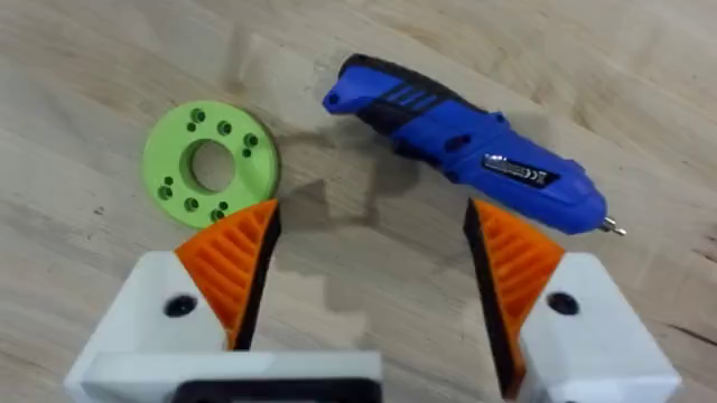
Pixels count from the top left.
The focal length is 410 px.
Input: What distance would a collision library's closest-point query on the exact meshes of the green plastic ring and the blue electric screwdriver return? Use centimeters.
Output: 4
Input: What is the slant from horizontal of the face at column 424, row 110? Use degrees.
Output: 6
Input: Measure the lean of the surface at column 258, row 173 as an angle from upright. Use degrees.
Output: 88
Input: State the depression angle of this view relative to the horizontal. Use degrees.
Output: 83
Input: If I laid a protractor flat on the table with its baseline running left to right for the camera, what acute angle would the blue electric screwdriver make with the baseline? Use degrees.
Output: 25
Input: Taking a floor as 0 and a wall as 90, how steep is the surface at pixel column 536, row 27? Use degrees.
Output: 0
